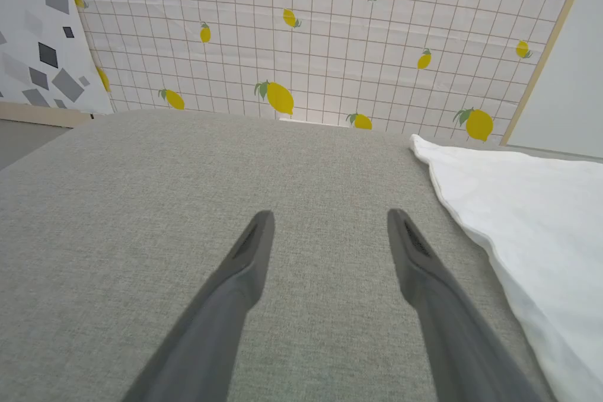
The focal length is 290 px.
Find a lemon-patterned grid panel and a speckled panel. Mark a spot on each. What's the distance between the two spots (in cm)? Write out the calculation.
Lemon-patterned grid panel: at (321, 55), depth ≈ 78.6 cm
Speckled panel: at (19, 55), depth ≈ 87.6 cm
Offset in the image plane ≈ 96.8 cm
Depth offset = 87.6 - 78.6 = 9.0 cm
Distance = √(offset in the image plane² + depth offset²) = √(96.8² + 9.0²) = 97.2 cm
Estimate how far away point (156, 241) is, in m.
0.208
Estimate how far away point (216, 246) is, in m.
0.206
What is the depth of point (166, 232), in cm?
21.5
